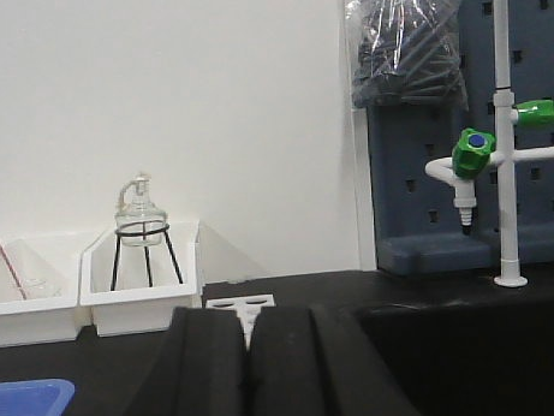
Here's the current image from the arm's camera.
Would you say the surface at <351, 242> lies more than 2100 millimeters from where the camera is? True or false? False.
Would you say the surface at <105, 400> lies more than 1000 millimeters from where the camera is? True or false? False.
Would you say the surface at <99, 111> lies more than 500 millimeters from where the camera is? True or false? True.
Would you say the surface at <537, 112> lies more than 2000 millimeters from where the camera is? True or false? False.
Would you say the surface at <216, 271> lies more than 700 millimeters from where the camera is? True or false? True.
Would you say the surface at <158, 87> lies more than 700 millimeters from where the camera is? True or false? True.
